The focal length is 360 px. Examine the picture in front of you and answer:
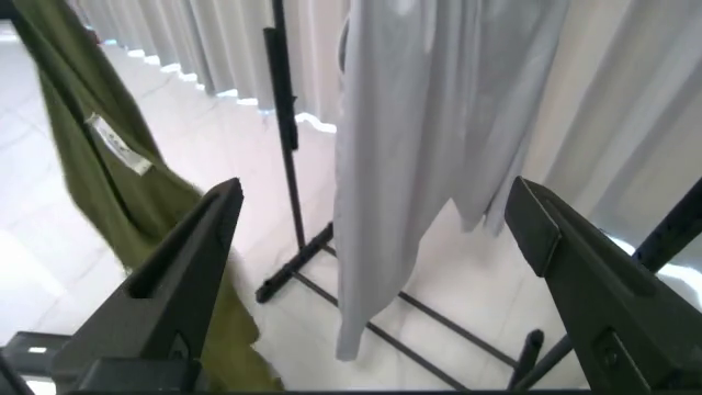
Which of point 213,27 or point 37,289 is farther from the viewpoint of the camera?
point 213,27

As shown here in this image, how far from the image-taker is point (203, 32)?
1.815 meters

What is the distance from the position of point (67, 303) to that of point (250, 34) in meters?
1.262

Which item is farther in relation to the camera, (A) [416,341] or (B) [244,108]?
(B) [244,108]

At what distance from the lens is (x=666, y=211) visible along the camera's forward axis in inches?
41.88

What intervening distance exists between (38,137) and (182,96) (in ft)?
2.323

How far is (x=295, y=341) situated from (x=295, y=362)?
0.058 m

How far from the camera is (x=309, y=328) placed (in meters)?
1.034

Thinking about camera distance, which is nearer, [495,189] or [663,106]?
[495,189]

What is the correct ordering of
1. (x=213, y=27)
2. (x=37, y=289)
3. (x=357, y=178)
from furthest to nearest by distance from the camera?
(x=213, y=27) → (x=37, y=289) → (x=357, y=178)

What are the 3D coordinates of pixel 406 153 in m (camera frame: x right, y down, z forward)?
(0.079, -0.062, 0.494)

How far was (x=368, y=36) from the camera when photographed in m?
0.379

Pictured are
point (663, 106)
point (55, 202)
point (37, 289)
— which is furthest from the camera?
point (55, 202)

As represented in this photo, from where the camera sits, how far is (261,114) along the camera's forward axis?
1.862 m

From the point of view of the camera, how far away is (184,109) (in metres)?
1.912

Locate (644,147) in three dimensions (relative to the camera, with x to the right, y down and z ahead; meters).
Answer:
(0.821, -0.141, 0.985)

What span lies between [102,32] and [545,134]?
2.960 meters

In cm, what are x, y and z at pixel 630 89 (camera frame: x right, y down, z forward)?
(74.0, -28.7, 93.3)

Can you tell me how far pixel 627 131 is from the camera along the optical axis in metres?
0.978

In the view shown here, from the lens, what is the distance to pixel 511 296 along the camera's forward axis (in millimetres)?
1105

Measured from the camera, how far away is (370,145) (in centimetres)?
46.7

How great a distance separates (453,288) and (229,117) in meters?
1.374

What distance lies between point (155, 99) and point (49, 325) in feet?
4.439
